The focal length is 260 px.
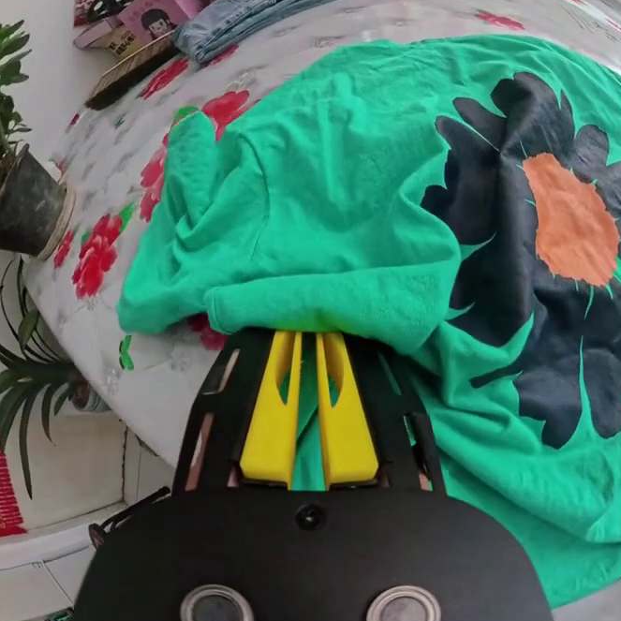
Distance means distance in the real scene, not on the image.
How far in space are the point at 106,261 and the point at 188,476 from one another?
1.279ft

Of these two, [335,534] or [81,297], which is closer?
[335,534]

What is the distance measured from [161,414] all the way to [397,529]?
0.256 m

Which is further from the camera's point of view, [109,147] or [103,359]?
[109,147]

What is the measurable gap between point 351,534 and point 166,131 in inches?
20.15

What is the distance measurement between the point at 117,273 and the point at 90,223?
19.6 centimetres

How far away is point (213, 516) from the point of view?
45 mm

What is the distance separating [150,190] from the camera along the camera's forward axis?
311mm

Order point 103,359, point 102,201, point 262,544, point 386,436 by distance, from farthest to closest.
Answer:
point 102,201 → point 103,359 → point 386,436 → point 262,544

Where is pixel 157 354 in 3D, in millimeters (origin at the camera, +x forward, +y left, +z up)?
(240, 155, -44)

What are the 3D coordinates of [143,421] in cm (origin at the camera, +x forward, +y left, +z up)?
(23.8, 18.2, -12.0)

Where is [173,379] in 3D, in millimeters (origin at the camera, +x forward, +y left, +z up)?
(227, 131, -66)

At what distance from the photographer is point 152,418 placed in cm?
23.2

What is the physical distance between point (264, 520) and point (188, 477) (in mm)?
25

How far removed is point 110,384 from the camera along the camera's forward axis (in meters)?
0.266

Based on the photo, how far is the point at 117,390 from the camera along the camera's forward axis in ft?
0.848

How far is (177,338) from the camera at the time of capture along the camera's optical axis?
0.769ft

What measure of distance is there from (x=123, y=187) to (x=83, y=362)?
0.285 meters

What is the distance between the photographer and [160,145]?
0.330m

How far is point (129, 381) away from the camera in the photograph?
9.87 inches

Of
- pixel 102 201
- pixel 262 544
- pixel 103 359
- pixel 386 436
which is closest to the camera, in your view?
pixel 262 544

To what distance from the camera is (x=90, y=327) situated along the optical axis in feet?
0.980

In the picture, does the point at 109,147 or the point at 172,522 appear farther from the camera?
the point at 109,147
